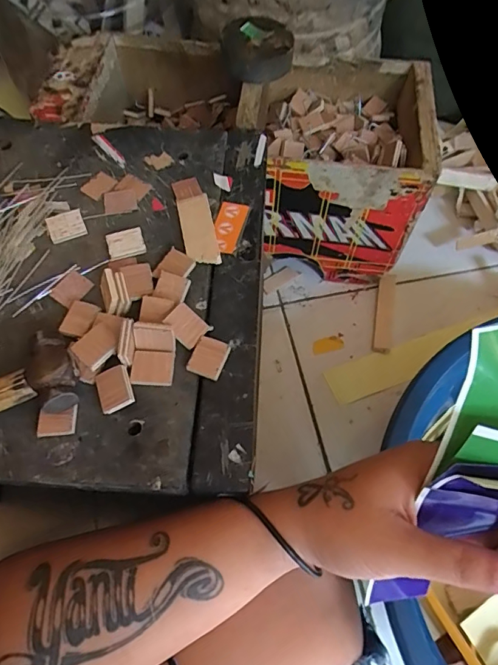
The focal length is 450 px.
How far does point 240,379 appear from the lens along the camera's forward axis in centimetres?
27.3

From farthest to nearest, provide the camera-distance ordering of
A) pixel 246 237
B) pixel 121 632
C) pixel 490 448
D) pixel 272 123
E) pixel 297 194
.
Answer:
1. pixel 272 123
2. pixel 297 194
3. pixel 246 237
4. pixel 121 632
5. pixel 490 448

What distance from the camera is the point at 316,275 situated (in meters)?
0.55

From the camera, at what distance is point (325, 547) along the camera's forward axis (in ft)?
0.71

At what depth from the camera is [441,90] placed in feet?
2.13

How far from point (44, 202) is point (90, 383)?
0.494ft

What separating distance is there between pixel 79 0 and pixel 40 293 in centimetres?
39.7

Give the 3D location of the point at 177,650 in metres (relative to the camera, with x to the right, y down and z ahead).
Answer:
(-0.039, 0.173, 0.244)

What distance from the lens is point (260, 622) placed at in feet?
0.87

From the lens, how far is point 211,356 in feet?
0.89

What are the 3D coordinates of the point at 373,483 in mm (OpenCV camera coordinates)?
(61, 74, 219)

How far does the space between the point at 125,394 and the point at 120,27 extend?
477mm

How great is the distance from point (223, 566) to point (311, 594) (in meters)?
0.08

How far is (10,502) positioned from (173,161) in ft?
1.16

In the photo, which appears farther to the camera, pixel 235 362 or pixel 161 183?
pixel 161 183

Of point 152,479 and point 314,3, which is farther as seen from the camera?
point 314,3

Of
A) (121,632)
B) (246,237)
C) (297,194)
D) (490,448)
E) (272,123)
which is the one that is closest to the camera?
(490,448)

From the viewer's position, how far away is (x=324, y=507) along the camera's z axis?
0.723 ft

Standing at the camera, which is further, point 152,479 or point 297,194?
point 297,194

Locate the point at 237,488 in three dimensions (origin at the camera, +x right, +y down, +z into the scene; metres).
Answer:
(-0.006, 0.086, 0.247)

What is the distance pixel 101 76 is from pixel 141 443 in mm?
401

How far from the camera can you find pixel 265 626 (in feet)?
0.87

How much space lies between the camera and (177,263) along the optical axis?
303 millimetres
